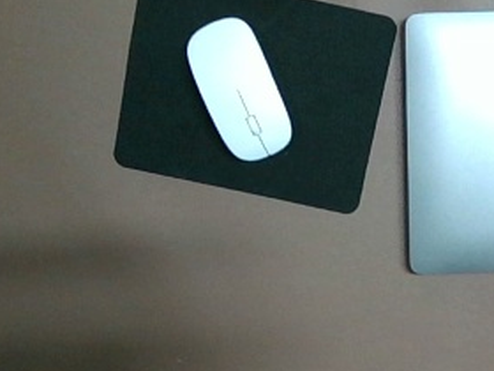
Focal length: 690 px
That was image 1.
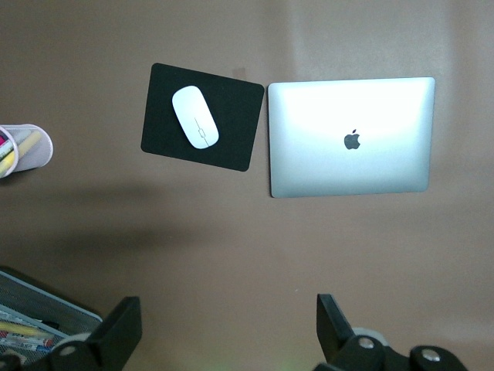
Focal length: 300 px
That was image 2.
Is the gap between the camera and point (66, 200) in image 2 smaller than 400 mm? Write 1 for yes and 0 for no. 0
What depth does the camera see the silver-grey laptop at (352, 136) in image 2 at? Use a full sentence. The silver-grey laptop at (352, 136) in image 2 has a depth from the camera of 550 mm.
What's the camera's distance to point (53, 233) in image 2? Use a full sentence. Relative to the camera, point (53, 233) in image 2 sits at a depth of 593 mm.
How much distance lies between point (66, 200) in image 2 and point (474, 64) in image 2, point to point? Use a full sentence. Measured in 3D, the distance from point (66, 200) in image 2 to point (474, 64) in image 2 is 801 mm.
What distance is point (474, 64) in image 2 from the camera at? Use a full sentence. Point (474, 64) in image 2 lies at roughly 533 mm from the camera.
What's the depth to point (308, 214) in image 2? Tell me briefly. The depth at point (308, 214) in image 2 is 587 mm.
